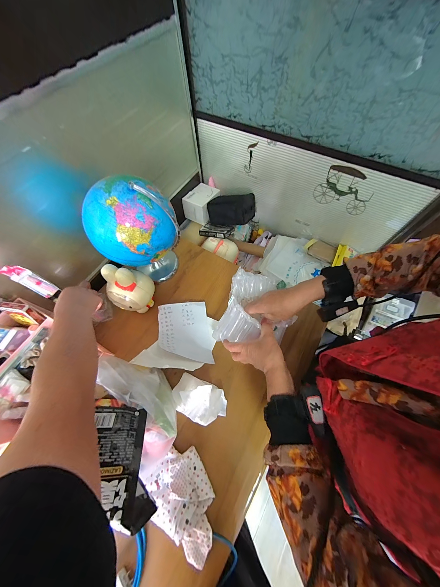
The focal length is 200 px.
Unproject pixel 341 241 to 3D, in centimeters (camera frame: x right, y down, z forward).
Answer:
(51.3, -22.1, 84.1)

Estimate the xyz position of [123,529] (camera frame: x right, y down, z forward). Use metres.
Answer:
(-0.134, 0.329, 0.277)

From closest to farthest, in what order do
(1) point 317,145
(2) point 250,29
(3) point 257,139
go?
(2) point 250,29 < (1) point 317,145 < (3) point 257,139

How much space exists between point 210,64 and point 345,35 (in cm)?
35.5

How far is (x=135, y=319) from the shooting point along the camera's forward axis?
65.2 centimetres

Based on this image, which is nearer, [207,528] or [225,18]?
[207,528]

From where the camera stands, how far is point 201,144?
2.618ft

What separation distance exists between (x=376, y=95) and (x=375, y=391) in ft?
2.195

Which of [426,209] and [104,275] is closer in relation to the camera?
[104,275]

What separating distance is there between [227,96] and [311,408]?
2.867 feet

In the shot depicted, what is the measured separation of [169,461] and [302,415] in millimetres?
328

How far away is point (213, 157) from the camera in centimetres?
81.5

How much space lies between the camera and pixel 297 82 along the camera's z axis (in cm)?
52.0

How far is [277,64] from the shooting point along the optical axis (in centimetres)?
51.5

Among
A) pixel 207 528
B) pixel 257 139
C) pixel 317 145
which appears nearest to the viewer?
pixel 207 528

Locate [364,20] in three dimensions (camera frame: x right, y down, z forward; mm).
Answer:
(291, -549, 401)

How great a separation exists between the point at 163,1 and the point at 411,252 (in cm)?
80.6

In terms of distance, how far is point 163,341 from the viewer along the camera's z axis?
57.0cm

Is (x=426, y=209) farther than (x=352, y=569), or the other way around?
(x=426, y=209)

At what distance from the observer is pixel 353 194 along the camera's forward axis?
0.675 meters

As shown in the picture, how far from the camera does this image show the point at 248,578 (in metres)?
0.443

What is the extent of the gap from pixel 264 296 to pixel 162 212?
0.309 metres

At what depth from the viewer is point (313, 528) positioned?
0.747 ft
